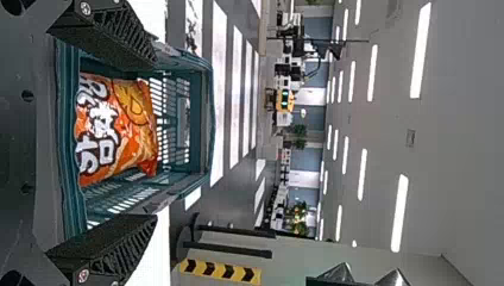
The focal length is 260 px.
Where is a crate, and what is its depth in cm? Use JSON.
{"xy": [130, 193], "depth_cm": 34.4}
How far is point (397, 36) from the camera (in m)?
4.553
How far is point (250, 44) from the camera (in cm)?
506.4
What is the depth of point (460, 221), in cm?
254.5
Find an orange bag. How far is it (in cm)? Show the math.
Pixel: (114, 130)
Endpoints: (110, 78), (119, 173)
Size in pixels = √((119 - 110)² + (173 - 78)²) = 95 px
Actual size ≈ 13.1 cm
Distance from the camera = focal length × actual size / size in pixels = 260 × 13.1 / 95 = 35.9 cm
